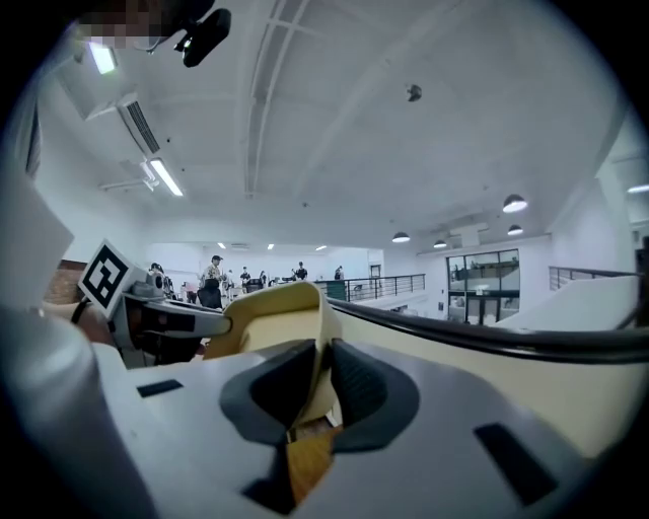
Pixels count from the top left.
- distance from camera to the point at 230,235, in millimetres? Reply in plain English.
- Looking through the camera, the point at 230,235 is about 3490 millimetres away.
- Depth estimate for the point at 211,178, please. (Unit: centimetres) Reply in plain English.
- The point at 211,178 has a depth from the camera of 263 centimetres.
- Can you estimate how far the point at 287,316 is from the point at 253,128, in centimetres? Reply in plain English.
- Going straight from the point at 253,128 to the point at 287,316 covers 283 centimetres.
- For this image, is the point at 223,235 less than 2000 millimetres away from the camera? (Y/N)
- N
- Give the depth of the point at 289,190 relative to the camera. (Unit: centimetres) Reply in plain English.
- Looking through the camera, the point at 289,190 is about 363 centimetres away.
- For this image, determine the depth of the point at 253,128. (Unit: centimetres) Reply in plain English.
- The z-distance from the camera to the point at 253,128 is 173 centimetres.
